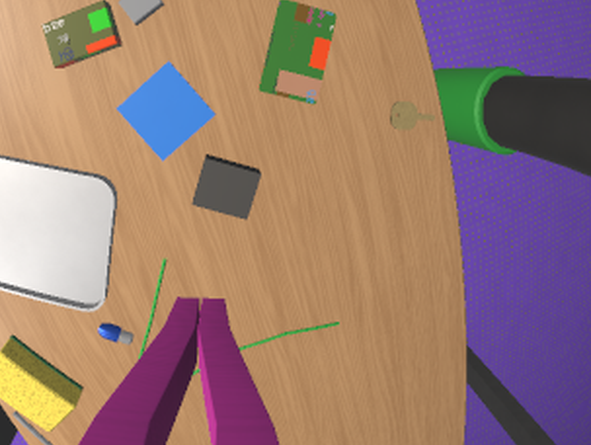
**What's the depth to the spot at pixel (182,209)?
A) 175.0 centimeters
B) 375.1 centimeters
C) 38.1 centimeters
D) 81.7 centimeters**
C

**What distance separates the card seen at (297,51) from the camera?
A) 69.0 centimeters
B) 35.4 centimeters
C) 134.2 centimeters
D) 261.1 centimeters**
B

**What's the depth to the tray seen at (39,231)?
A) 35.9 centimeters
B) 58.9 centimeters**
A

